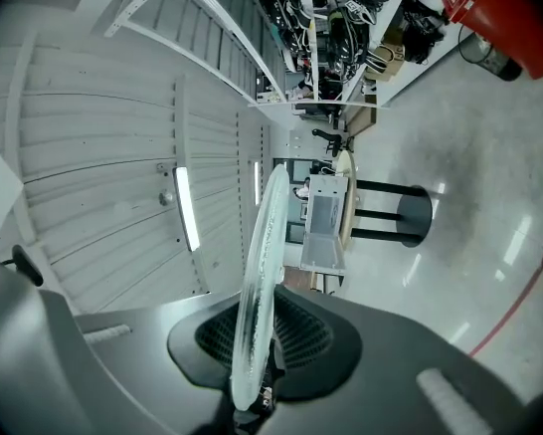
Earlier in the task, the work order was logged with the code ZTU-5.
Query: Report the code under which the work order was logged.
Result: The work order was logged under the code ZTU-5.
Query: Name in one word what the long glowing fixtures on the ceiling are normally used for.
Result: Lighting
Query: What's the distance to the microwave located at 324,222 from the camera position?
Result: 1.15 metres
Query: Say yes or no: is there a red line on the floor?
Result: Yes, there is a red line.
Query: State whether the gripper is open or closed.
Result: The gripper is closed around the clear disc it is holding.
Query: Does the gap between the lens and the point at 372,272 exceed 4 metres?
Result: no
Query: From the camera, how far is the point at 375,143?
Result: 2.26 metres
